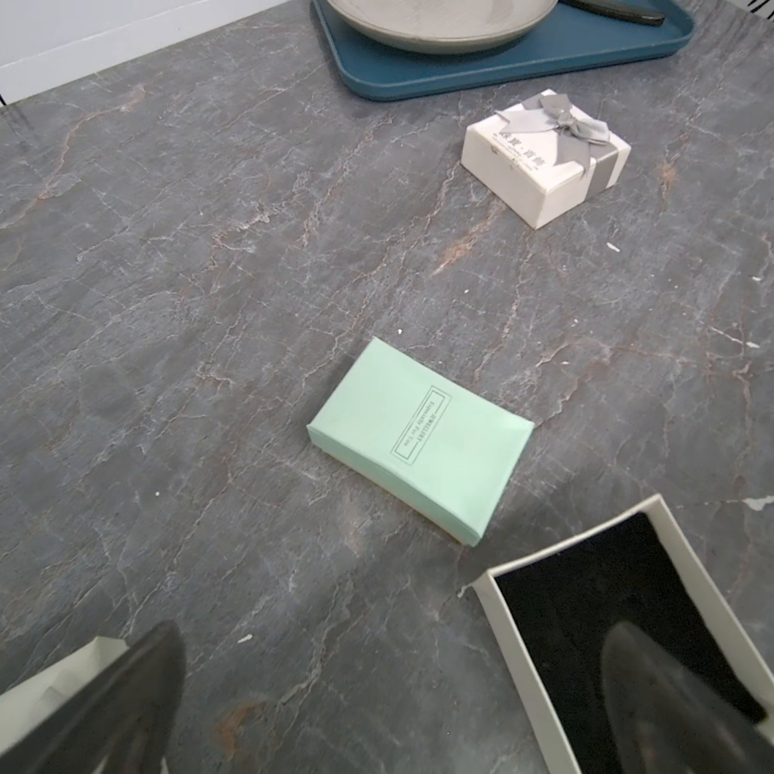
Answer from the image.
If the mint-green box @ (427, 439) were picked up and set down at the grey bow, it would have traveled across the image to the right.
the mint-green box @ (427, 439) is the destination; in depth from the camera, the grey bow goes closer
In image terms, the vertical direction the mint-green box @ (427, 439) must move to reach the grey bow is up.
